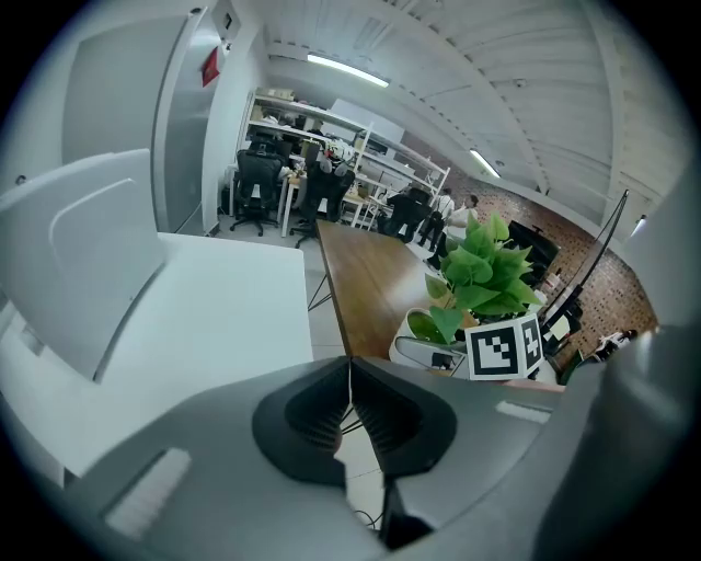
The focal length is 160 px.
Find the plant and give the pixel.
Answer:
[484, 268]

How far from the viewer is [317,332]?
1.162 m

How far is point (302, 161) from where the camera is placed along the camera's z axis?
2178mm

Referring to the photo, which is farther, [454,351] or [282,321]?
[282,321]

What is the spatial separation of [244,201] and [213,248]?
5.743 feet

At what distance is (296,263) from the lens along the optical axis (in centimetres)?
45.8

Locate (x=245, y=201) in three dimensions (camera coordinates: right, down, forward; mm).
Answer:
(-1235, -917, 1655)

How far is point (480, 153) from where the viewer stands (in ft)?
8.029

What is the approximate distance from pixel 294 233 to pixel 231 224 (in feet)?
2.926

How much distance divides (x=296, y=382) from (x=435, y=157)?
16.503 feet

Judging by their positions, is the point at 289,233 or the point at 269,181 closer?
the point at 269,181

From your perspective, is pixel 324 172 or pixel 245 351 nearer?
pixel 245 351

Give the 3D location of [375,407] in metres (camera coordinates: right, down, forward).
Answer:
(0.014, 0.074, 0.081)

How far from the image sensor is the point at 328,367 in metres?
0.091

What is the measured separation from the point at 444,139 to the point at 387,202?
269.5 centimetres

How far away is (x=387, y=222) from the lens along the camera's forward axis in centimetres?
229.9

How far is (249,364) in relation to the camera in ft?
0.702

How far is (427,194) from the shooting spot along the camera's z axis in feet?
6.454
